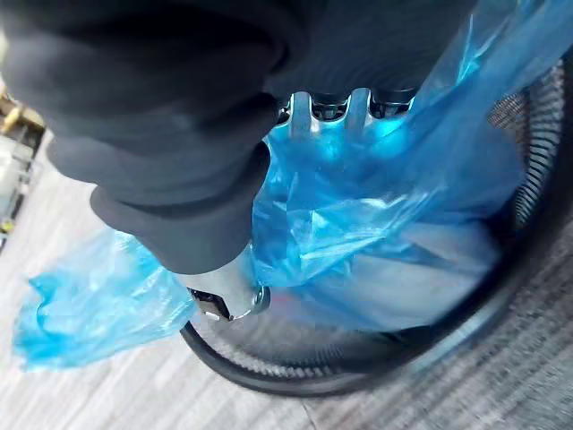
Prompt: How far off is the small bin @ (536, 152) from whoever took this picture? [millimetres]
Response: I'd say 133 mm.

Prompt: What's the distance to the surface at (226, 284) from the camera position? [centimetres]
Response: Roughly 10.4 cm.

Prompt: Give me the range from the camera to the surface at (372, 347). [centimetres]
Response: Roughly 16.0 cm from the viewpoint.

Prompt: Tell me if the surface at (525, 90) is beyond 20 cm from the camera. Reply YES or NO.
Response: NO

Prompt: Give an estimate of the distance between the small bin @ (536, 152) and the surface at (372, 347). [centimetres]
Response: roughly 13.3 cm

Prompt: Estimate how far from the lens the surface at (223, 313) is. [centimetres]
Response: 11.8 cm, roughly.

